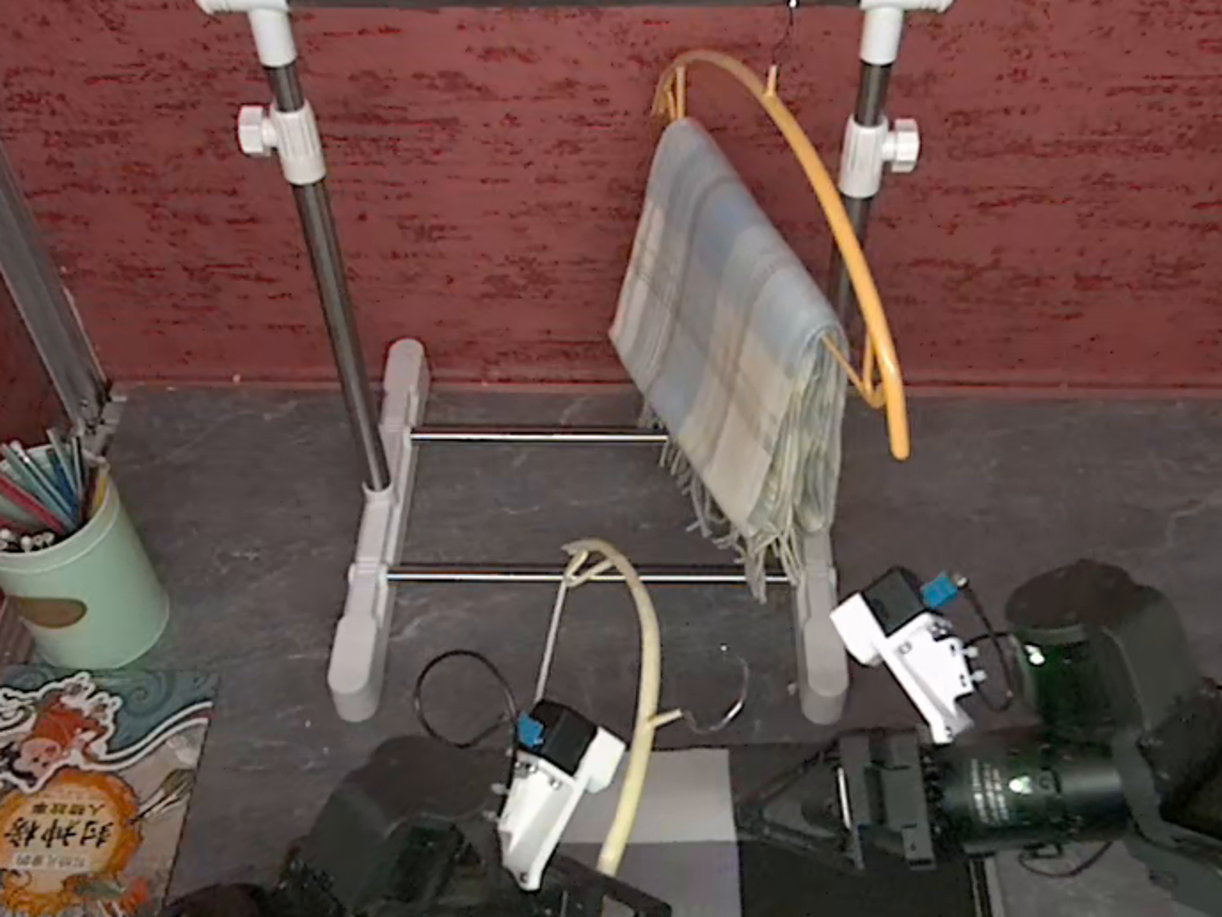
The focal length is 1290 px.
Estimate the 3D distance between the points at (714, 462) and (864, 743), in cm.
38.4
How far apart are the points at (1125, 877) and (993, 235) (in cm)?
54.5
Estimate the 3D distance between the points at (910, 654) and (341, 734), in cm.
51.9
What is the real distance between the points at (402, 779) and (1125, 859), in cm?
60.4
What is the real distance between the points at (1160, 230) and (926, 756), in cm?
71.0
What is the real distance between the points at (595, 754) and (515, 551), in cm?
46.4
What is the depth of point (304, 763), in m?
0.984
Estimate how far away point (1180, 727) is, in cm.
54.4
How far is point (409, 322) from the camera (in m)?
1.218
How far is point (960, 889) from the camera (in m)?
0.912
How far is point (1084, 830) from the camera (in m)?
0.583
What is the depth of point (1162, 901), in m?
0.920
